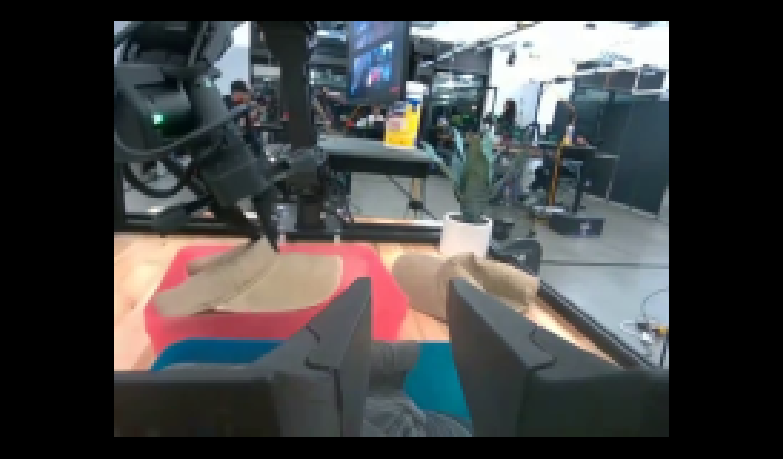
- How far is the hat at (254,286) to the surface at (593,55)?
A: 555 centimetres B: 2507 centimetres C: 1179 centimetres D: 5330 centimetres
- A
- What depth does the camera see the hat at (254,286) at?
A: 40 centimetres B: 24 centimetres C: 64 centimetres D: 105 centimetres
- A
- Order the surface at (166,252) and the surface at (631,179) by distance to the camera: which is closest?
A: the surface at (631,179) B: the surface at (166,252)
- B
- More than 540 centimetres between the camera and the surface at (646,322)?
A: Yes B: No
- B
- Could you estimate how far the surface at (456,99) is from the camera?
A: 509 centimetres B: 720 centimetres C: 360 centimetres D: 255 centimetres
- A
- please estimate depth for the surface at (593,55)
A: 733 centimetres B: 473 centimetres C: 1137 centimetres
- B
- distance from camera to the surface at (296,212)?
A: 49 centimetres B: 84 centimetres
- B
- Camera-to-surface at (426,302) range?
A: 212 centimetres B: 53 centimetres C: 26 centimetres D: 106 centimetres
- B
